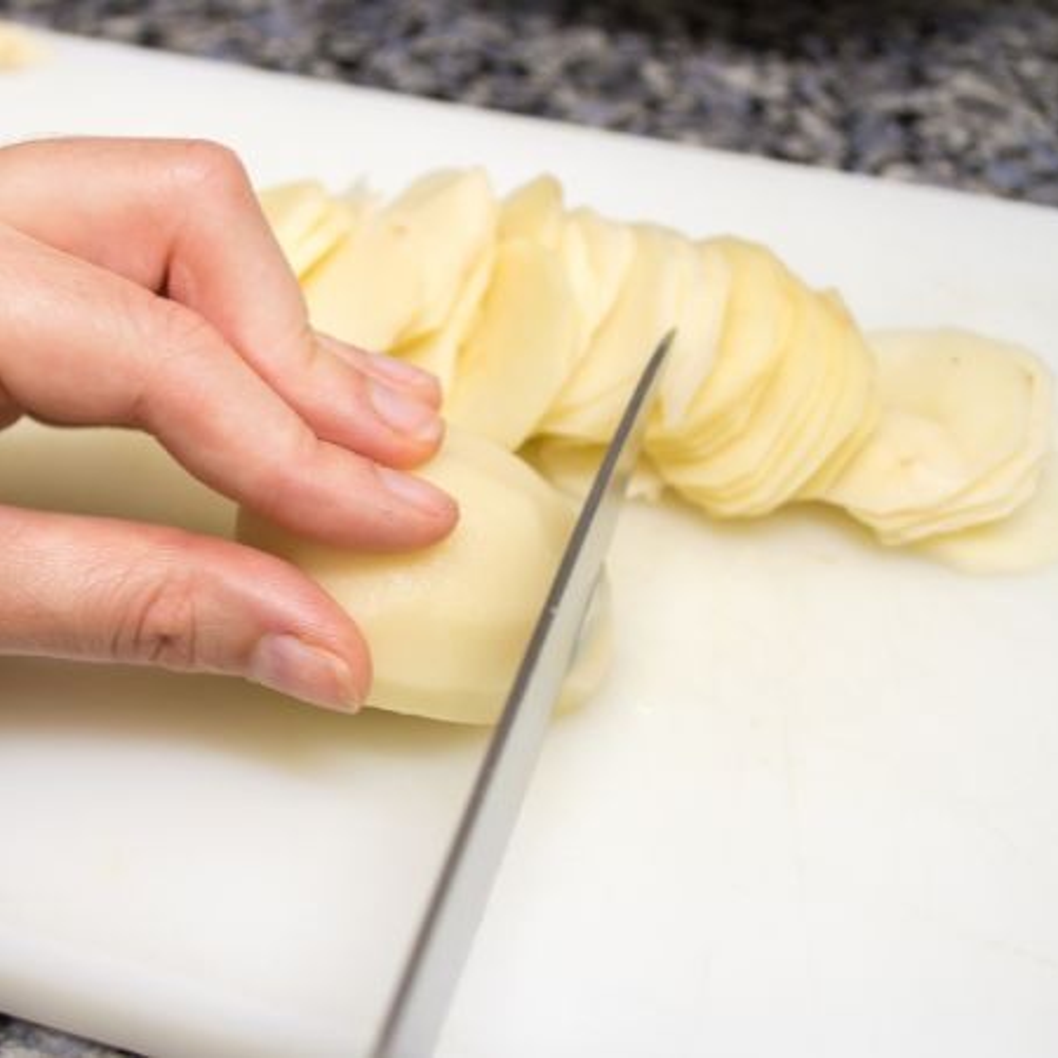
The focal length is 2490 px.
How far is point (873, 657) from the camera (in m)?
0.398
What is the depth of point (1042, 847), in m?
0.375
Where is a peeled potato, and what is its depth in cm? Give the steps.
Pixel: (454, 591)
Edge pixels: (356, 619), (558, 558)
Apparent size = √((558 − 356)² + (619 − 558)²) = 211 px
Actual size ≈ 3.1 cm
Depth = focal length × actual size / apparent size = 2490 × 3.1 / 211 = 36.6 cm
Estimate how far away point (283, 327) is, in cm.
36.4
